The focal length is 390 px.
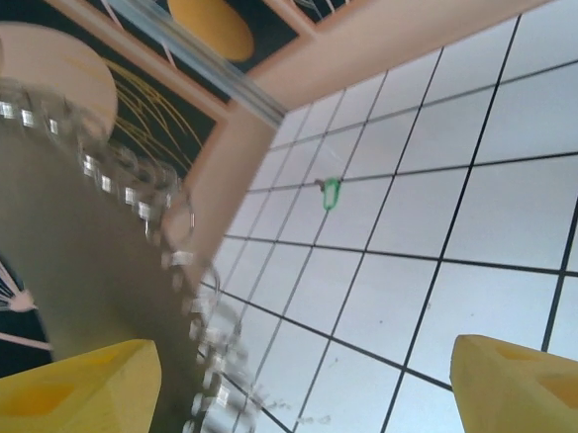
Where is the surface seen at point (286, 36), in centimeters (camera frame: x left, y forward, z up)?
(0.4, 66.3, 30.8)

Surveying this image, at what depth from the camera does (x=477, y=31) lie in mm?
470

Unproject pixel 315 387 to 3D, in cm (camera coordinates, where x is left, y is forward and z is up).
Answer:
(-2.6, 39.1, -17.1)

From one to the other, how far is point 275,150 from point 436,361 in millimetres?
565

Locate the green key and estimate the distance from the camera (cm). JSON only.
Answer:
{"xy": [329, 192], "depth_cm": 55.3}

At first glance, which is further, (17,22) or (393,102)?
(17,22)

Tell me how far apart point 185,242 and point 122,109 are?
28.3 centimetres

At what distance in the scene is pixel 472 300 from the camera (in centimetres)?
30.6

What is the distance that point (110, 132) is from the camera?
729 millimetres

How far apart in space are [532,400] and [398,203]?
0.38 m

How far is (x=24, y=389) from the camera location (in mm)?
71

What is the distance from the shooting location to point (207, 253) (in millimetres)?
812

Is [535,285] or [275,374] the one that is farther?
[275,374]

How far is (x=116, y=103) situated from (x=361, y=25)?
0.47m

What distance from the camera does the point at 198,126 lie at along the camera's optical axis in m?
0.81

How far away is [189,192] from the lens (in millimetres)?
805

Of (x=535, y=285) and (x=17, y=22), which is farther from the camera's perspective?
(x=17, y=22)

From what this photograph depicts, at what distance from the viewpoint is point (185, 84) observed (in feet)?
2.63
